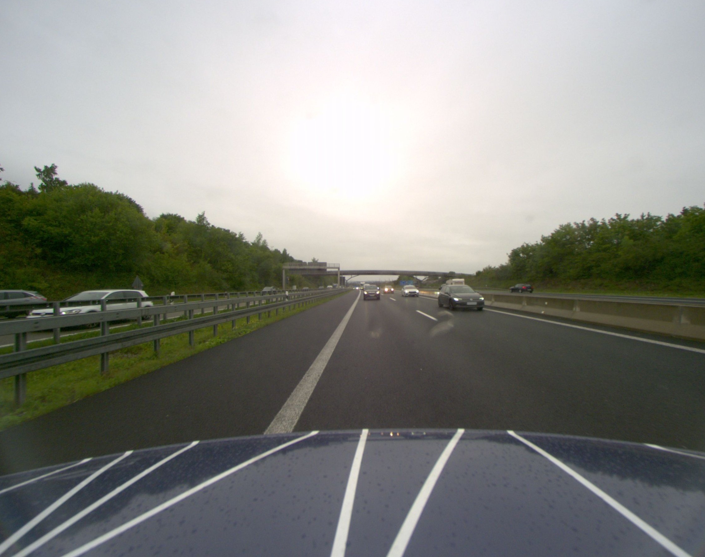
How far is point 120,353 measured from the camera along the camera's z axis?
18.0 feet

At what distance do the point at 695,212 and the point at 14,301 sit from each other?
5757 cm

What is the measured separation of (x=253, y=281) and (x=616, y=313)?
6847 centimetres

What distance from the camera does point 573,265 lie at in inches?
1680

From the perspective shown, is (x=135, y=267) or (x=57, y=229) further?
(x=135, y=267)

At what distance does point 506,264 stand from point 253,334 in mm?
69099

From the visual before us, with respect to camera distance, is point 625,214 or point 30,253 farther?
point 625,214

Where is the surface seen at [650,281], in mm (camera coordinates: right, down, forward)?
(33132, 378, 29814)

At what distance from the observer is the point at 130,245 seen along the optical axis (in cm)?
3186

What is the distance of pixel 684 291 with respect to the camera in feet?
83.1

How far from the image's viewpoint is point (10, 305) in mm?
16665

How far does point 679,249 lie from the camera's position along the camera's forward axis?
27.8 m

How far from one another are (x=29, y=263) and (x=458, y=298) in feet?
119

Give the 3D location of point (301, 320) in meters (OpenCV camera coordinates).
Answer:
(-2.47, 2.10, 14.12)

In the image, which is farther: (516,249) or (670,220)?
(516,249)

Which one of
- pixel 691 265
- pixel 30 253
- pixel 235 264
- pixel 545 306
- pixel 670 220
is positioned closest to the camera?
pixel 545 306

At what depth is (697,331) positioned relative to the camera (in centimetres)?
630

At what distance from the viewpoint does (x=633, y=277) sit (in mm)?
32294

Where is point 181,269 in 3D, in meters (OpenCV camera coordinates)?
(-23.80, -1.12, 40.99)

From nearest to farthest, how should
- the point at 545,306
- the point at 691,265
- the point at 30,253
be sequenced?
the point at 545,306 → the point at 691,265 → the point at 30,253

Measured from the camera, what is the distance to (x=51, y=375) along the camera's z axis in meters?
4.36

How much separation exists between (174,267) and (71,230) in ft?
38.7

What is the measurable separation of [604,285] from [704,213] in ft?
36.5
